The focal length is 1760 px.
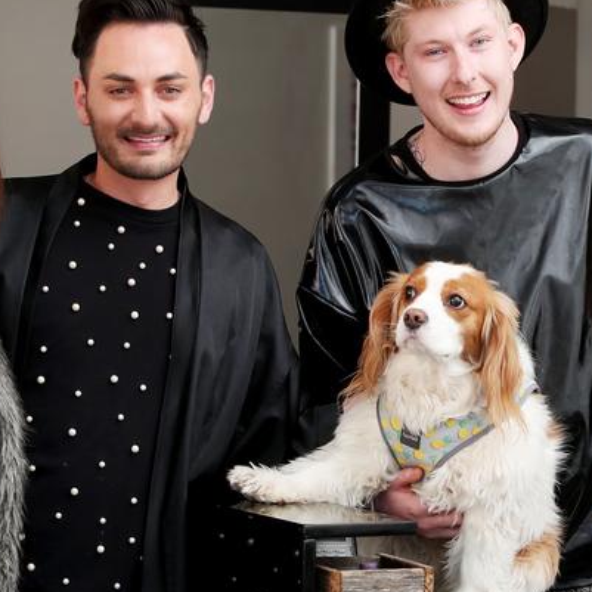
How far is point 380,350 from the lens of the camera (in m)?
2.98

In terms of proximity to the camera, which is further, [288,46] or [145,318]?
[288,46]

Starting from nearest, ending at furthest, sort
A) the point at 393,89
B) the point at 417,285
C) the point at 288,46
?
the point at 417,285, the point at 393,89, the point at 288,46

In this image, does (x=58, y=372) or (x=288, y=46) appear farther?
(x=288, y=46)

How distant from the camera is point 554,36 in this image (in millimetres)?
7296

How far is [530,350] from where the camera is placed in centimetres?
311

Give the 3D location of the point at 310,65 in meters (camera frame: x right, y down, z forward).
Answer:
(0.05, -0.79, 6.00)

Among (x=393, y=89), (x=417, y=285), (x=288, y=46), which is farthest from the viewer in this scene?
(x=288, y=46)

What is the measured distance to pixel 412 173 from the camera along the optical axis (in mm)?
3199

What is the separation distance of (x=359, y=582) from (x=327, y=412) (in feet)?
2.01

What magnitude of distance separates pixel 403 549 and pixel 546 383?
15.3 inches

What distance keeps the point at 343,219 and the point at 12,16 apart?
12.0 feet

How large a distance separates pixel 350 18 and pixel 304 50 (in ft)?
8.50

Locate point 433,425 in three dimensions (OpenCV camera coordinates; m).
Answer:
(0.23, 0.22, 2.95)

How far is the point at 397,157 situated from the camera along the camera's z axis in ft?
10.6

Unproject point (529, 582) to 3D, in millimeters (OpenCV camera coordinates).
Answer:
(388, 477, 2945)

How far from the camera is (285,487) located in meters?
3.02

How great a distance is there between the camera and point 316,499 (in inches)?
119

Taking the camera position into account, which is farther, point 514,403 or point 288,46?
point 288,46

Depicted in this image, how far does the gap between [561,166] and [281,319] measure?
589 millimetres

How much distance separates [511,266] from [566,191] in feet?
0.59

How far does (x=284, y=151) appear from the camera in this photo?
6.09m

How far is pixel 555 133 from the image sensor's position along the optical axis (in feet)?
10.5
